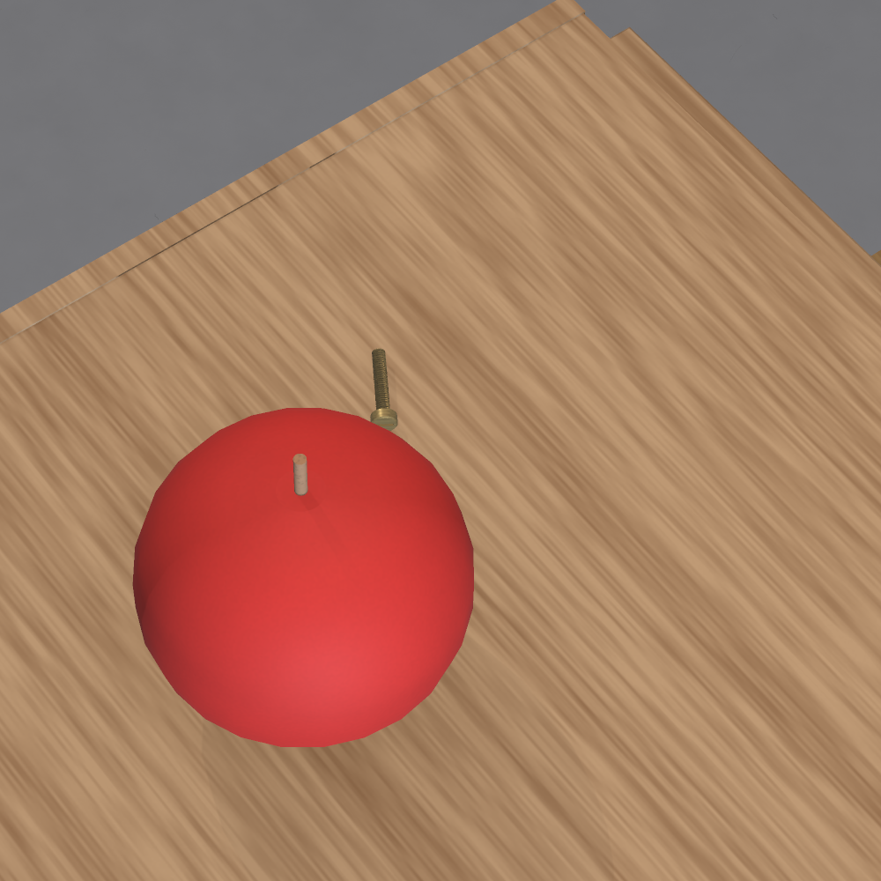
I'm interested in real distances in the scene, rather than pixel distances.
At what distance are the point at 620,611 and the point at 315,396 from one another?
0.083 metres

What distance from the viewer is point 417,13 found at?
2193 millimetres

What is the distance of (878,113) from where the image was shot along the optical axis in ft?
7.045

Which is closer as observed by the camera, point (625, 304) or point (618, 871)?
point (618, 871)

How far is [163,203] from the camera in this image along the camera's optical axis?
2092mm

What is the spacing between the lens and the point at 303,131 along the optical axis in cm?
213.0

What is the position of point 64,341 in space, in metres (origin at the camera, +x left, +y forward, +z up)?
(0.081, 0.672, 0.021)

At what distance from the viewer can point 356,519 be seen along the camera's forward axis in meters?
0.576

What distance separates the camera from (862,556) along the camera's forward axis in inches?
25.35

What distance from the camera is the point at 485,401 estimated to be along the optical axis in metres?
0.665

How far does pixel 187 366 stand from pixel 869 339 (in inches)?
5.80

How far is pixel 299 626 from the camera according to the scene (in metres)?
0.571

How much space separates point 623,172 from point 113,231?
140.3 cm

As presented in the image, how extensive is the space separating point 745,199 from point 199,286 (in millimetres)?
123

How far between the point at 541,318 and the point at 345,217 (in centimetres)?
5.1

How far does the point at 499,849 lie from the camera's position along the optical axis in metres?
0.604

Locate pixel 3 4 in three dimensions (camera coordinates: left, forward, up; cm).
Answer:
(30.6, 219.2, 30.6)

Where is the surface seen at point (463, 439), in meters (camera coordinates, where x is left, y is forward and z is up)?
(-0.005, 0.659, 0.000)

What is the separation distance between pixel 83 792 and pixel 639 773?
0.109 m

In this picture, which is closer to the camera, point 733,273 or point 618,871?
point 618,871

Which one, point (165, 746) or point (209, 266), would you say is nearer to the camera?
point (165, 746)
